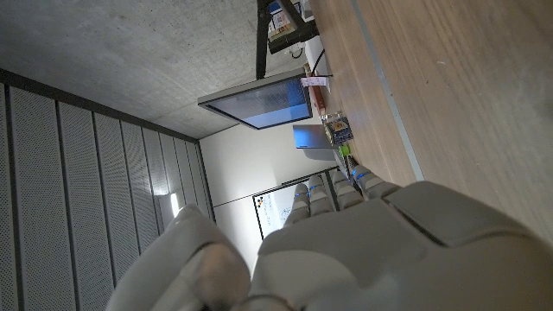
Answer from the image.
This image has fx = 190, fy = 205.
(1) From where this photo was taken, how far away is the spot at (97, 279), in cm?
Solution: 118 centimeters
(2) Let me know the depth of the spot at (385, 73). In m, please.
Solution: 0.26 meters
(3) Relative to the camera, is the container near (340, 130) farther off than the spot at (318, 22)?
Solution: yes
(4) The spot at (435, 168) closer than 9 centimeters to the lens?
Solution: no
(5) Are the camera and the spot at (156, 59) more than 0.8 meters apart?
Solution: yes
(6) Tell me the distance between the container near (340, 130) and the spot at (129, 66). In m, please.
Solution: 1.39 meters
